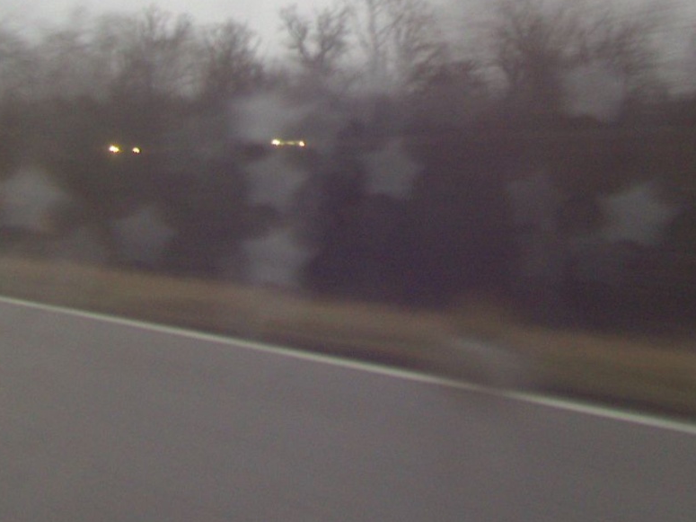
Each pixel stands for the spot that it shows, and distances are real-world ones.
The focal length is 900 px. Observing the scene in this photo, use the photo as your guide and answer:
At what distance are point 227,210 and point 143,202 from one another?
1.87 m

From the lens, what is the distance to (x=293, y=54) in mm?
16770

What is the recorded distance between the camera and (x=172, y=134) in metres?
16.2

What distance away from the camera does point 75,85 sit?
17.7 meters

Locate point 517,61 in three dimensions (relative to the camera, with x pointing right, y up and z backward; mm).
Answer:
(2479, 2821, -12878)

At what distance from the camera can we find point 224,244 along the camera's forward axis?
14.3 metres

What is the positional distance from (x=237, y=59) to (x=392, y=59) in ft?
11.8

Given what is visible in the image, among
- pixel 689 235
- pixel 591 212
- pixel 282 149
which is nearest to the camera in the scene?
pixel 689 235

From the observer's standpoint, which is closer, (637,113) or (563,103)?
(637,113)

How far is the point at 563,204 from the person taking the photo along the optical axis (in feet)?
36.1

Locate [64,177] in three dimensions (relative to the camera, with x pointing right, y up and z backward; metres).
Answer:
(-5.55, 1.59, -17.36)

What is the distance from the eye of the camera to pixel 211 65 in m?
17.7

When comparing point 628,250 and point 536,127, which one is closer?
point 628,250

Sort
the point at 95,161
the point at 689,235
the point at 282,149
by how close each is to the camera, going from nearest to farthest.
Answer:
the point at 689,235 < the point at 282,149 < the point at 95,161

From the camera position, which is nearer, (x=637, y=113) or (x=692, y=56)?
(x=637, y=113)

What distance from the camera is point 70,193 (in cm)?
1754

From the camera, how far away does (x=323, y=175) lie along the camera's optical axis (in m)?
13.5

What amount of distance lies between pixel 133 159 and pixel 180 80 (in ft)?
8.13

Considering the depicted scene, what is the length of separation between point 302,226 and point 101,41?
420 inches

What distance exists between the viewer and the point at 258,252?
14140mm

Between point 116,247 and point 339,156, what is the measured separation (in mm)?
4834

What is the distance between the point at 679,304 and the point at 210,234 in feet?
26.2

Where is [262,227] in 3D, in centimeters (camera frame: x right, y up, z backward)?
(-135, 52, -1414)
